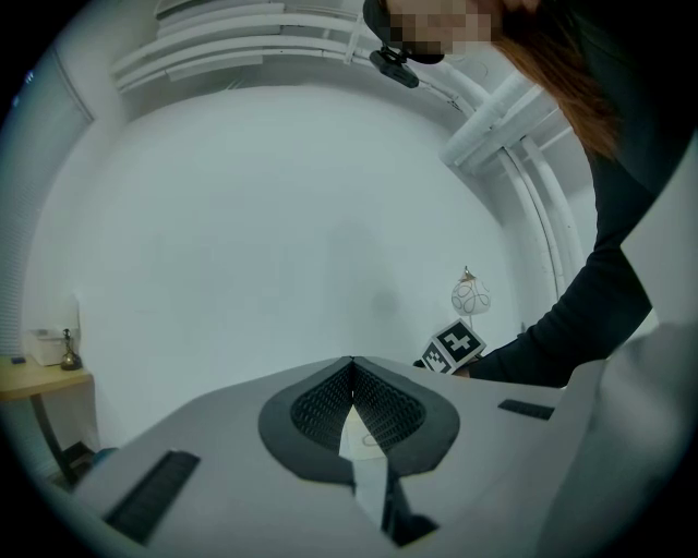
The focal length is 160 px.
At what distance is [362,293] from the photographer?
1.939 feet

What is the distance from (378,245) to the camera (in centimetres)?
64.4

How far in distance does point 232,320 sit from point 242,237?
0.291 meters

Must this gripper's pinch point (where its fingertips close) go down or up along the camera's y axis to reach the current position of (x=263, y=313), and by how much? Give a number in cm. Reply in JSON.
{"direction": "down", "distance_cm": 5.9}

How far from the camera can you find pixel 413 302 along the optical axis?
64.0 centimetres

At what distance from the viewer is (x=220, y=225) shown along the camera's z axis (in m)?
0.499

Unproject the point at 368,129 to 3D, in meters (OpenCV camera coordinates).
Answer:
(0.112, -0.903, 0.782)

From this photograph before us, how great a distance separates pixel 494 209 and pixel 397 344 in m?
1.321

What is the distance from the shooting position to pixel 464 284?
47.0 cm

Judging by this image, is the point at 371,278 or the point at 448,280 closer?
the point at 371,278

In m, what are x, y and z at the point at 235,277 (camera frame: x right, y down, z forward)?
(-0.383, -0.006, 0.487)

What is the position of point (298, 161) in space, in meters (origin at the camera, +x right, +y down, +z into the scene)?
(-0.226, -0.521, 0.622)

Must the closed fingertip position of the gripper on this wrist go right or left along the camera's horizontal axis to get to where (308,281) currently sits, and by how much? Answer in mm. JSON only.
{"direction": "left", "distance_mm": 148}

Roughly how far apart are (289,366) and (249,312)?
0.725 ft

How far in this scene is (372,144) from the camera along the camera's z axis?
758 millimetres

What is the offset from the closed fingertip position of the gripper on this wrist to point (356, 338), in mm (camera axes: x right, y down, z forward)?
(16, 155, 445)

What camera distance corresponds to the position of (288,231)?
561 mm

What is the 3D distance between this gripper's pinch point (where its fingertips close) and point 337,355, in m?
0.470

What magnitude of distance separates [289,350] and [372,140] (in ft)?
3.644

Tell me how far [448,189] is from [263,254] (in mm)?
1080

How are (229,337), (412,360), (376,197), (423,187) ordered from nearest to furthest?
(229,337)
(412,360)
(376,197)
(423,187)

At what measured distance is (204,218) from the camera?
0.484m

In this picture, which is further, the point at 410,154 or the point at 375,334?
the point at 410,154

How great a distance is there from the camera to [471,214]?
0.875 m

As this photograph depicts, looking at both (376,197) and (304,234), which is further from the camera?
(376,197)

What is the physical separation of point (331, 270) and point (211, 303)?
430 mm

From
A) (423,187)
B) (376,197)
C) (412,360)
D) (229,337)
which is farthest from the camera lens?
(423,187)
